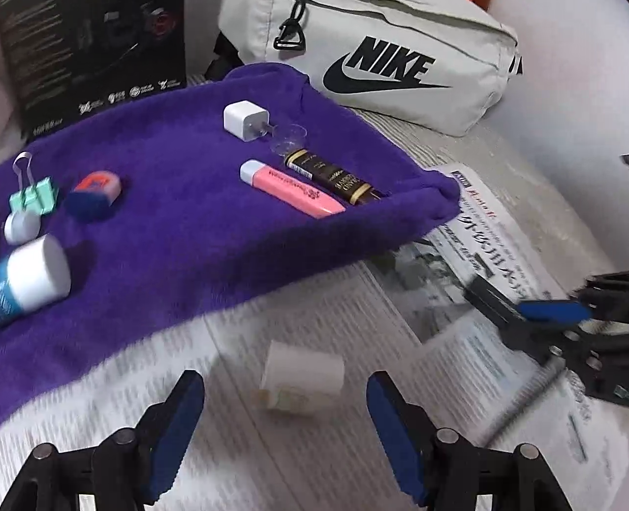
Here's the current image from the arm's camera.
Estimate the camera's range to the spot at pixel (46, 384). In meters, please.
Maybe 0.094 m.
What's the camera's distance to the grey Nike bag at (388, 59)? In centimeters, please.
It's roughly 27.0 cm from the lens.
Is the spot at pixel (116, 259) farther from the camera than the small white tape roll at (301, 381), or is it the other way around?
The spot at pixel (116, 259), by depth.
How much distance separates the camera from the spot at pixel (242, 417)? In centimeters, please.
11.7 cm or so.
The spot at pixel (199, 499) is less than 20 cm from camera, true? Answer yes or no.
yes
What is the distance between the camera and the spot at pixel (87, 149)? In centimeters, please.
It's roughly 20.0 cm from the lens.
